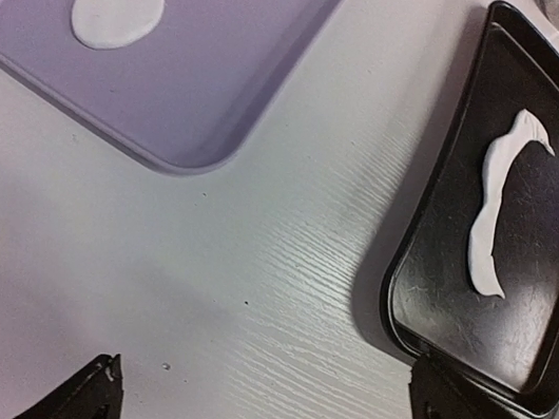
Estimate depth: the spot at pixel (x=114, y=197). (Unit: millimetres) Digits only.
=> 188
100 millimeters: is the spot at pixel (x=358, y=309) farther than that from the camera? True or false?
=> True.
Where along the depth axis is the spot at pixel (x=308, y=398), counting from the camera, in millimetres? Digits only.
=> 201
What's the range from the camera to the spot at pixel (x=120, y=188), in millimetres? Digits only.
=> 190
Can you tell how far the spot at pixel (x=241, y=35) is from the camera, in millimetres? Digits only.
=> 218
